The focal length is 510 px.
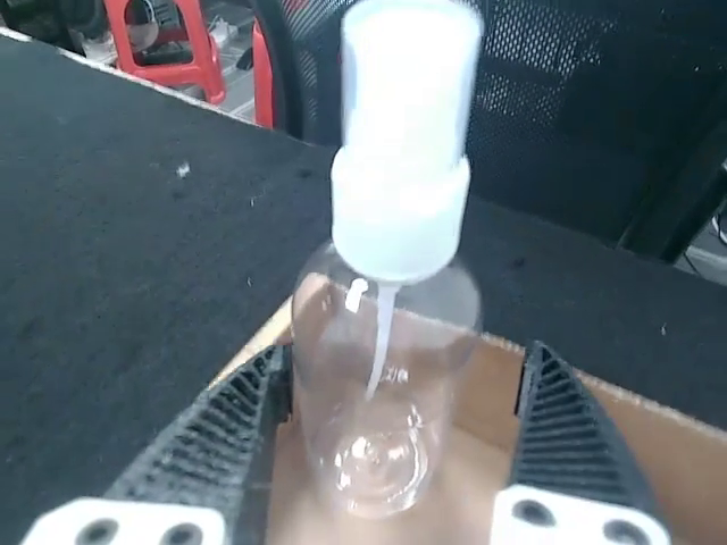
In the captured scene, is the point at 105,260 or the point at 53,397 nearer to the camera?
the point at 53,397

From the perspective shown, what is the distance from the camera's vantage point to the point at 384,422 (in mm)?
123

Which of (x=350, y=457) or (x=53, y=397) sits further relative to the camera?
(x=53, y=397)

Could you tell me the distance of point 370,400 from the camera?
0.109 metres

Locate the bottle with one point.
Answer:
(386,386)

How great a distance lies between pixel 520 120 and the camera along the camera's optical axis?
0.389 metres

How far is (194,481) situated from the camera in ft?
0.270

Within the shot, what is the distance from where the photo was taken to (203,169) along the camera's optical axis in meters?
0.267

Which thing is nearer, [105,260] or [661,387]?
[661,387]

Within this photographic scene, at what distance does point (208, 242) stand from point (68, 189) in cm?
8.4

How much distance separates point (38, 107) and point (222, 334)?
209 millimetres

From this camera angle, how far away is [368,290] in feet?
0.307

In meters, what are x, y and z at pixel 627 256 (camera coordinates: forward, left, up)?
(0.229, -0.119, 0.005)

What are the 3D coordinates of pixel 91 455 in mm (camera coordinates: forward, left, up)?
(172, 88, -63)

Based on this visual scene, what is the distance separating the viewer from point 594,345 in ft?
0.652

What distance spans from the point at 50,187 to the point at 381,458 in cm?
22.1

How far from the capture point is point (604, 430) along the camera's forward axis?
0.317ft

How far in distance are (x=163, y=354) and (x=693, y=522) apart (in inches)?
7.19
